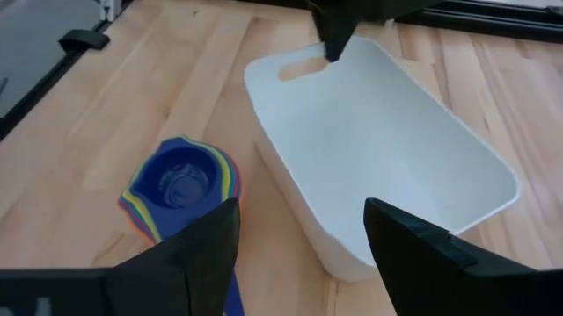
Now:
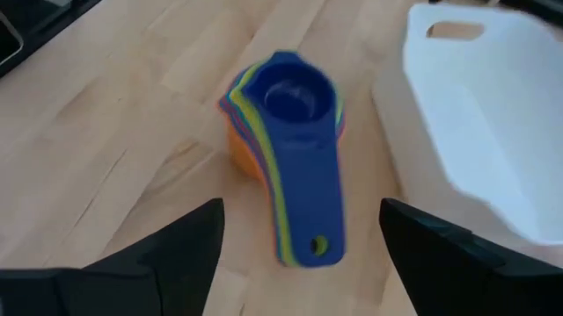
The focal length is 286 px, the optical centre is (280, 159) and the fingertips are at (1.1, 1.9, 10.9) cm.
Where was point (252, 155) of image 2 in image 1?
[152, 243]
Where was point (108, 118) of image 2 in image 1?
[34, 233]
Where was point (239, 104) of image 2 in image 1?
[132, 200]
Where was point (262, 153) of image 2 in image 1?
[155, 240]
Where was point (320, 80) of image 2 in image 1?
[206, 156]
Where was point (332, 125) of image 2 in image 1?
[218, 199]
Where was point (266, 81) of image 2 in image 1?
[155, 172]
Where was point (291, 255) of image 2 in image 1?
out of view
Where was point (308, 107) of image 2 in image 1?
[203, 184]
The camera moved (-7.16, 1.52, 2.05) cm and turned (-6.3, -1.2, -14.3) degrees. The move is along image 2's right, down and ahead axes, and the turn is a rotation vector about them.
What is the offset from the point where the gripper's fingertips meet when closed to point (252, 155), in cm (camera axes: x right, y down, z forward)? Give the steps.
Match in image 1: (152, 243)
Lens distortion: small
Corrected for the turn = (152, 243) rotated by (6.3, 1.2, 14.3) degrees = (149, 177)
Disparity in x = 149 − 252 = -103 px
Pixels from centre = 149 − 280 = -131 px
Depth = (focal length × move right − pixels from centre × move ahead) ÷ disparity = (286 × (-7.16) − (-131) × 2.05) ÷ (-103) = (-2047.76 − (-268.55)) ÷ (-103) = -1779.21 ÷ (-103) = 17.3 cm
Right of the camera = (x − centre x) × depth ÷ focal length = (252 − 280) × 17.3 ÷ 286 = -1.7 cm
Down from the camera = (y − centre y) × depth ÷ focal length = (155 − 159) × 17.3 ÷ 286 = -0.2 cm
From the fingertips = (right, down, depth) − fingertips = (-1.7, -0.2, 17.3) − (1.1, 1.9, 10.9) = (-2.8, -2.1, 6.4) cm
Between the fingers? no
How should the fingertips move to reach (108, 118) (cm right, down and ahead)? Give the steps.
Match in image 1: (34, 233)
Lens distortion: small
Corrected for the turn = (34, 233) rotated by (6.3, 1.2, 14.3) degrees = (40, 140)
Disparity in x = 40 − 108 = -68 px
Pixels from centre = 40 − 280 = -240 px
Depth = (focal length × move right − pixels from centre × move ahead) ÷ disparity = (286 × (-7.16) − (-240) × 2.05) ÷ (-68) = (-2047.76 − (-492)) ÷ (-68) = -1555.76 ÷ (-68) = 22.9 cm
Right of the camera = (x − centre x) × depth ÷ focal length = (108 − 280) × 22.9 ÷ 286 = -13.8 cm
Down from the camera = (y − centre y) × depth ÷ focal length = (118 − 159) × 22.9 ÷ 286 = -3.3 cm
From the fingertips = (right, down, depth) − fingertips = (-13.8, -3.3, 22.9) − (1.1, 1.9, 10.9) = (-14.9, -5.2, 12.0) cm
Between the fingers? no
